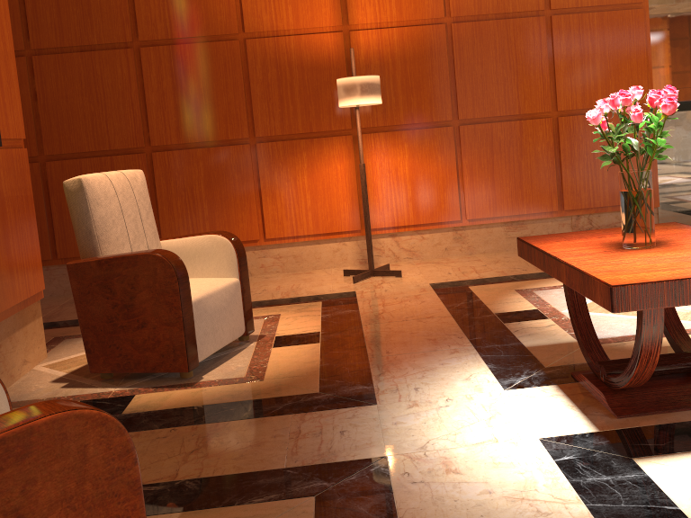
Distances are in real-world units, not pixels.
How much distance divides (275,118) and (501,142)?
179cm

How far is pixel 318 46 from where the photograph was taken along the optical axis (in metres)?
6.10

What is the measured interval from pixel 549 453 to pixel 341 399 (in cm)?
97

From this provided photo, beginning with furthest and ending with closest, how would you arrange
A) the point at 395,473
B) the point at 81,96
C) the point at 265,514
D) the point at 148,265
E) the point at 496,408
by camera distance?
the point at 81,96 → the point at 148,265 → the point at 496,408 → the point at 395,473 → the point at 265,514

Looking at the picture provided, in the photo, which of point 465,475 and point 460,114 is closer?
point 465,475

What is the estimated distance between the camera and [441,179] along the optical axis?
20.6 feet

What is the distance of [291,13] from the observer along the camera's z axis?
6055 mm

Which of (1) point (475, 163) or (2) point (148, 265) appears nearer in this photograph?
(2) point (148, 265)

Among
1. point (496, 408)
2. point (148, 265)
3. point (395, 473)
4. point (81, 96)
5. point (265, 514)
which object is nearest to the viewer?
point (265, 514)

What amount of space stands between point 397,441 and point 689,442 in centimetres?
94

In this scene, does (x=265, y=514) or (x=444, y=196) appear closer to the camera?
(x=265, y=514)

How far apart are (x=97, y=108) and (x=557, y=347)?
13.5ft

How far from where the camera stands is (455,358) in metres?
3.62

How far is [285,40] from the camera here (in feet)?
20.0

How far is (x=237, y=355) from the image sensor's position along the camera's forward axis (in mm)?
4050

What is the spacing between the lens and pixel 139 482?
5.15ft

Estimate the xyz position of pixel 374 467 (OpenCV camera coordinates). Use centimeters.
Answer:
(9, 65, 255)

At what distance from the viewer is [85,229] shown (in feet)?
12.5

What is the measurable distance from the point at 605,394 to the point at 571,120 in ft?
12.6

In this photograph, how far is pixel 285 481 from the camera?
2.52 metres

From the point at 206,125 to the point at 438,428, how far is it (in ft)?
13.1

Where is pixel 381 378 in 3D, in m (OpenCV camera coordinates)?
(0.16, 0.51, 3.44)

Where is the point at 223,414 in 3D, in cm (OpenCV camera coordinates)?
(-48, 61, 320)
